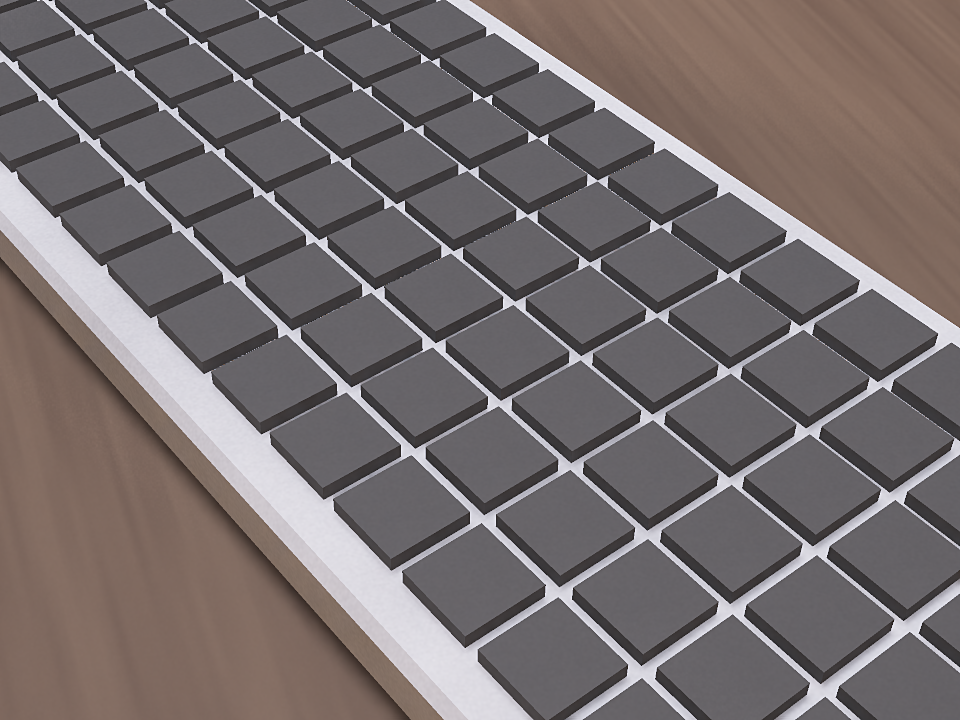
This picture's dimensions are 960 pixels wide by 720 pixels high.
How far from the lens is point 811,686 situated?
23.2 cm

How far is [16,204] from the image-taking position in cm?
31.4

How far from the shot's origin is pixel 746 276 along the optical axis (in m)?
0.297

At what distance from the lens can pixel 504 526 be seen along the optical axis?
9.90 inches

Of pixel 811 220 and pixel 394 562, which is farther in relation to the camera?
pixel 811 220

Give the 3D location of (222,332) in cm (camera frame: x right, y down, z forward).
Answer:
(-4.7, -0.5, 28.3)

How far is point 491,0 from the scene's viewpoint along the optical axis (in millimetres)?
402

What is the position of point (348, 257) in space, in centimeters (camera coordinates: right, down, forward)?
(-2.5, -2.0, 30.0)

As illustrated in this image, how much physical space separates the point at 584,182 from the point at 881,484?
0.094 metres

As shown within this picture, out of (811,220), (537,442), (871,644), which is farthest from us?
(811,220)

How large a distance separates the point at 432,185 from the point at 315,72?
4.6 cm

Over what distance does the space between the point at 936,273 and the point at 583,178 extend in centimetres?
7.7

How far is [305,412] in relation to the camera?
272 mm

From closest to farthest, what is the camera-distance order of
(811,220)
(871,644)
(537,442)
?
1. (871,644)
2. (537,442)
3. (811,220)

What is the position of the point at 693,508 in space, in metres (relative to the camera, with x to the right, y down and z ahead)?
(0.035, 0.025, 0.258)

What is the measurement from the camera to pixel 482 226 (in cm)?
30.7

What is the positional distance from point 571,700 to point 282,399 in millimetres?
78

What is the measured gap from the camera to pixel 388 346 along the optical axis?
28.1cm

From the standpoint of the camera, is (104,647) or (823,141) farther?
(823,141)

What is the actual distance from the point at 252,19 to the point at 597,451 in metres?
0.155

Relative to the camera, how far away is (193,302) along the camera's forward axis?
28.9cm

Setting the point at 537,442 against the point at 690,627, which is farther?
the point at 537,442

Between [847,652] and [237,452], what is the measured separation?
106 mm
